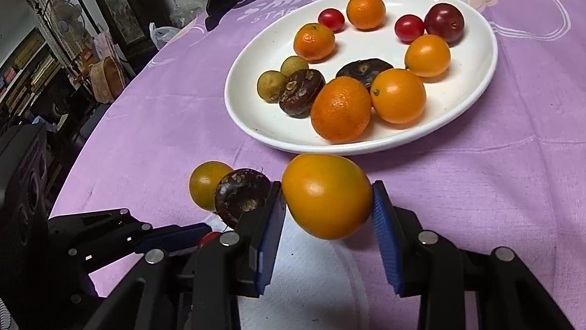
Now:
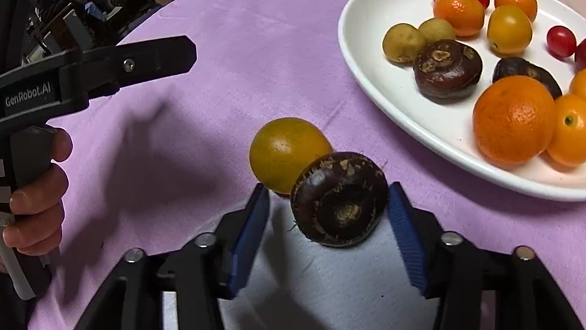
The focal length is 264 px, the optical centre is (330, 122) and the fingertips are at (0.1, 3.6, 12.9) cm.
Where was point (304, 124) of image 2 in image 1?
[214, 163]
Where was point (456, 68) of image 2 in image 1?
[300, 90]
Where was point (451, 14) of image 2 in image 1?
[304, 47]
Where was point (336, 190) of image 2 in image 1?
[234, 193]
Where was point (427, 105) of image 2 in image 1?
[293, 122]
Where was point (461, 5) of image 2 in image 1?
[309, 37]
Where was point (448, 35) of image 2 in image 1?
[298, 67]
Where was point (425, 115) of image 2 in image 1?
[291, 130]
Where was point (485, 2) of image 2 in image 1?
[339, 21]
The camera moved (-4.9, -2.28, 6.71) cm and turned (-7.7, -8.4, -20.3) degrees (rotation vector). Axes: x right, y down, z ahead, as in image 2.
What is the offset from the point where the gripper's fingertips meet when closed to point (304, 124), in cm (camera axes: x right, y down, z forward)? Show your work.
Same point in image 1: (214, 163)
Lens distortion: too large to triangulate
Depth ≈ 12.7 cm
Right of the camera = (x − centre x) × depth ÷ focal length = (304 − 330) × 12.7 ÷ 264 = -1.3 cm
Down from the camera = (y − centre y) × depth ÷ focal length = (124 − 122) × 12.7 ÷ 264 = 0.1 cm
Offset = (right, down, depth) − fingertips = (-1.3, 0.1, 12.7) − (0.1, 3.6, 12.9) = (-1.4, -3.5, -0.2) cm
Between the fingers? no
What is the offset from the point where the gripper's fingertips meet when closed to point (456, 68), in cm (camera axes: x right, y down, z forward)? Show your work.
Same point in image 1: (300, 90)
Lens distortion: too large to triangulate
Depth ≈ 13.2 cm
Right of the camera ≈ 7.0 cm
Down from the camera ≈ -3.0 cm
Offset = (right, down, depth) − fingertips = (7.0, -3.0, 13.2) − (0.1, 3.6, 12.9) = (6.9, -6.6, 0.3) cm
Between the fingers? no
